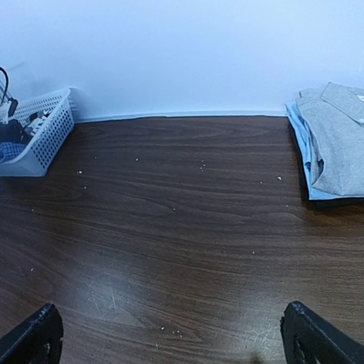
In the gripper's camera frame, the direction toward the grey collared shirt near [362, 135] is up.
Centering the tool tip on the grey collared shirt near [362, 135] calls for a sideways translation of 277 mm to the right.
To bring the tool in line with the light blue shirt near [304, 154], nudge it right.
Ignoring sideways offset, the grey collared shirt near [362, 135] is ahead of the fingertips along the gripper's axis by 244 mm.
For the fingertips to be even with the light blue shirt near [304, 154], the arm must advance 298 mm.
